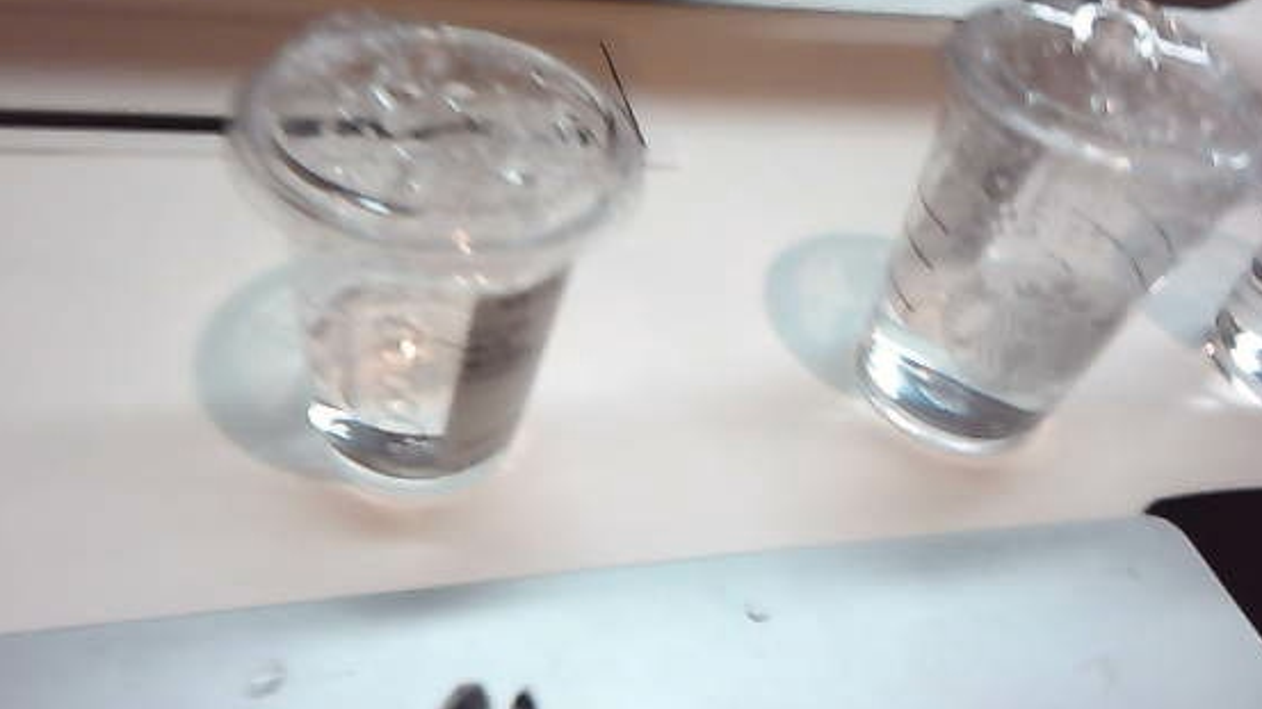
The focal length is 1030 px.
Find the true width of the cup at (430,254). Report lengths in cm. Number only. 8.1
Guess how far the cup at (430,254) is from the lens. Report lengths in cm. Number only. 22.1
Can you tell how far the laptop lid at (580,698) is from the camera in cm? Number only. 23.3
